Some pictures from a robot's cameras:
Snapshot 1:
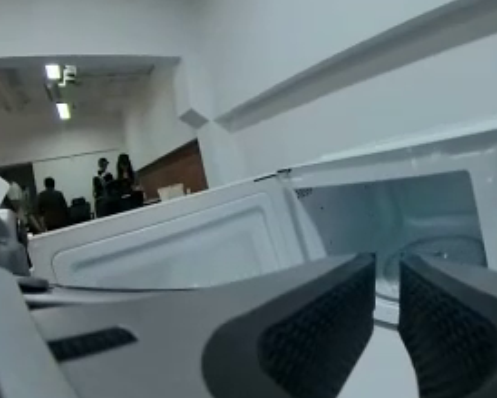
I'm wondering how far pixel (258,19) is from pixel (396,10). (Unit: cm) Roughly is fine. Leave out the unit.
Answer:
115
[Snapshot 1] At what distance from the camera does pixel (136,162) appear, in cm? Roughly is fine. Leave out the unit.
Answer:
669
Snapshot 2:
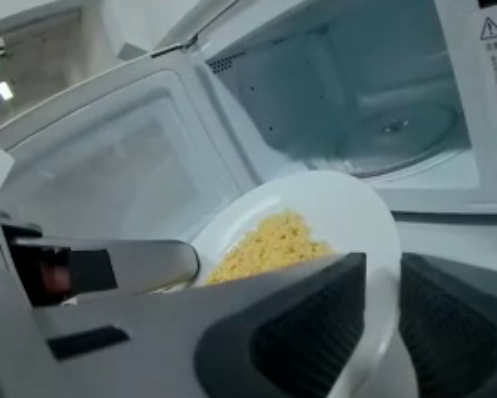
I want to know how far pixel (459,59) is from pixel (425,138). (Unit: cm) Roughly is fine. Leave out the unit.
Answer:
17
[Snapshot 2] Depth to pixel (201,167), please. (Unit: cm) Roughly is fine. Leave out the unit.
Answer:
37
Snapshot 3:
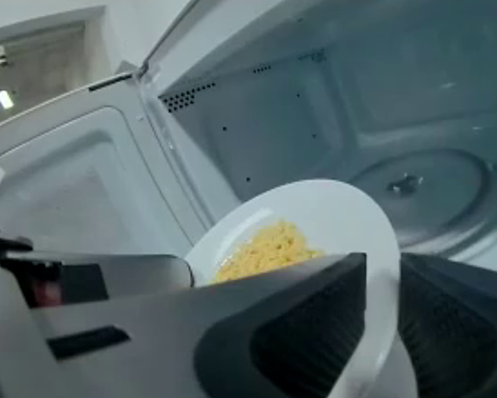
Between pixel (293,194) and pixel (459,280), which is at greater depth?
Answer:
pixel (293,194)
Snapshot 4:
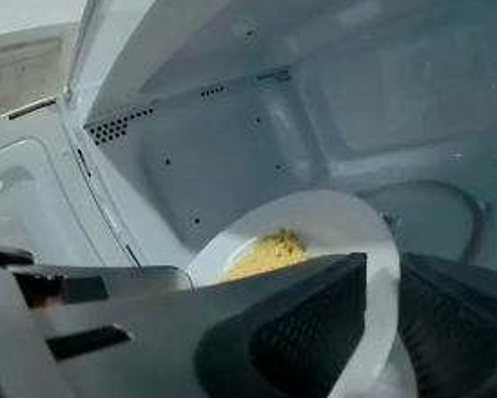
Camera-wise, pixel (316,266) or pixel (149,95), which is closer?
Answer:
pixel (316,266)
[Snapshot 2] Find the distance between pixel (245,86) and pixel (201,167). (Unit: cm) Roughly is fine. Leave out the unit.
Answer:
12
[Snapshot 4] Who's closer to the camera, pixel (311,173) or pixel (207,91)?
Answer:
pixel (207,91)
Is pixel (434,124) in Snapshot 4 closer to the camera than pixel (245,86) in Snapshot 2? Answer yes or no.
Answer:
Yes.
